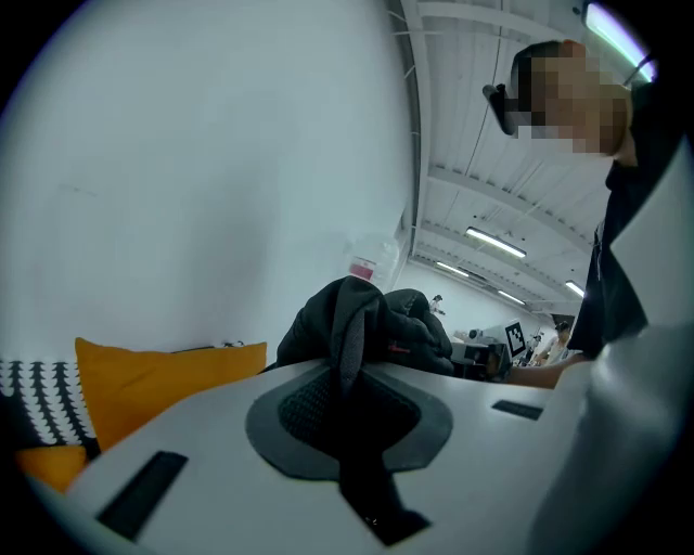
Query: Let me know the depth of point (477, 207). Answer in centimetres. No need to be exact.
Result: Around 218 cm.
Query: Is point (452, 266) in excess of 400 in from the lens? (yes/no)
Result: no
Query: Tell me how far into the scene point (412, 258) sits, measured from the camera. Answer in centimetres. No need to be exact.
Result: 594 cm.
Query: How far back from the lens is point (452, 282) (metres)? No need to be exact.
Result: Maybe 5.41 m.
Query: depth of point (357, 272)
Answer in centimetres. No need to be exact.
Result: Depth: 91 cm.
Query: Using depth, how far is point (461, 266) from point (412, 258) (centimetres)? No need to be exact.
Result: Around 182 cm, point to point.
